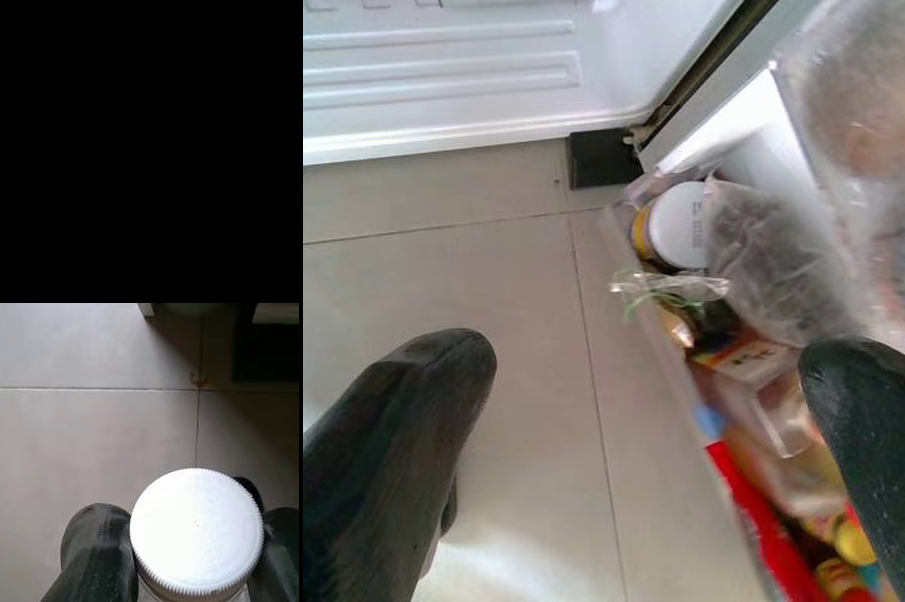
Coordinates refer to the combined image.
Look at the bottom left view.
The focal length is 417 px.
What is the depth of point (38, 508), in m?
0.66
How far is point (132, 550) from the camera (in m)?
0.08
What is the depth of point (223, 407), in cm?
61.0
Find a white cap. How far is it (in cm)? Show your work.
Location: (195, 531)
Endpoints: (131, 538), (262, 538)
Apparent size = 262 - 131 = 131 px
True size: about 2.6 cm
Distance = focal length * true size / apparent size = 417 * 2.6 / 131 = 8.3 cm
